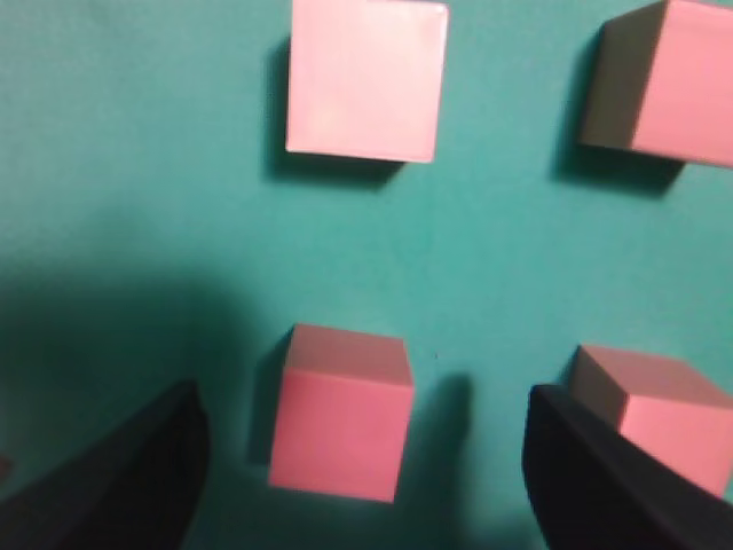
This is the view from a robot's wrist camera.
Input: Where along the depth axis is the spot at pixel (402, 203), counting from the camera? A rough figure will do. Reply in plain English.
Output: The picture puts the spot at pixel (402, 203) at a depth of 6 inches.
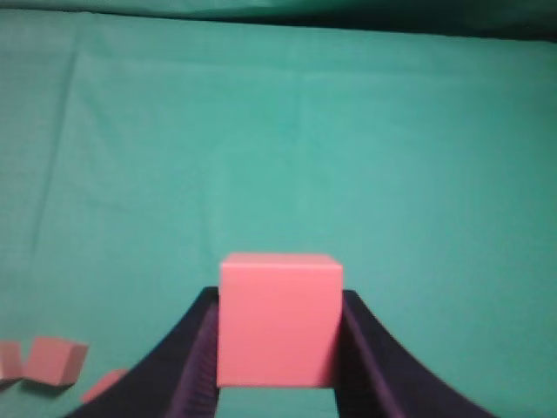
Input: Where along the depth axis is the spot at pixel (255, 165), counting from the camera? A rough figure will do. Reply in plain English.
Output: The picture puts the spot at pixel (255, 165) at a depth of 16 inches.
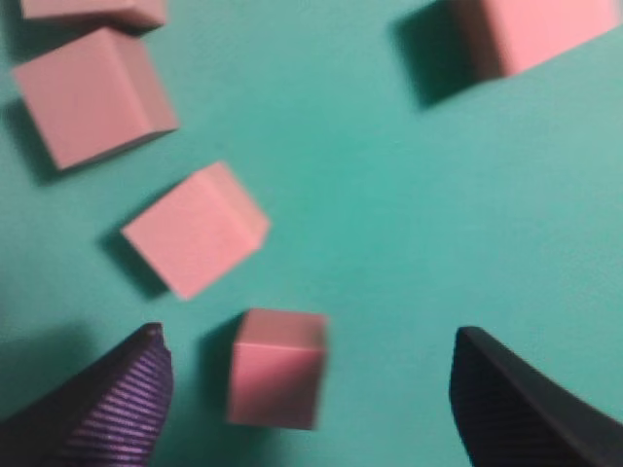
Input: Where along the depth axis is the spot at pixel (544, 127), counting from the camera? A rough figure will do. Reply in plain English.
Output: The picture puts the spot at pixel (544, 127) at a depth of 7 inches.
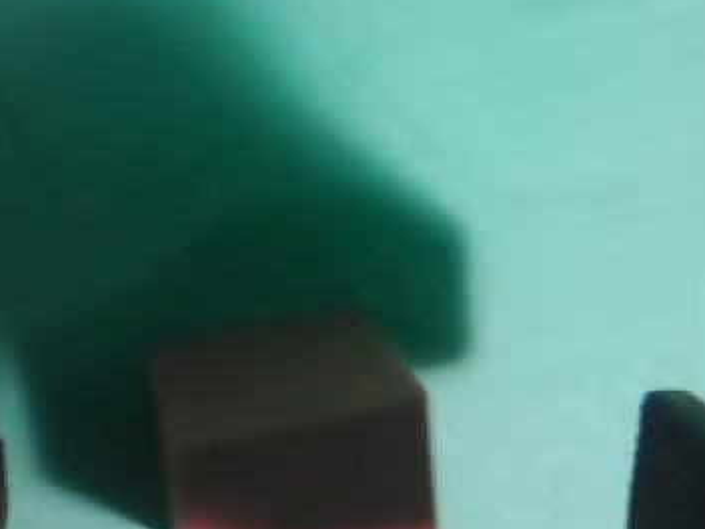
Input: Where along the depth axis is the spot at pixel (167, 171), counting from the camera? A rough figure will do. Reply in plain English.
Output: The picture puts the spot at pixel (167, 171) at a depth of 5 inches.
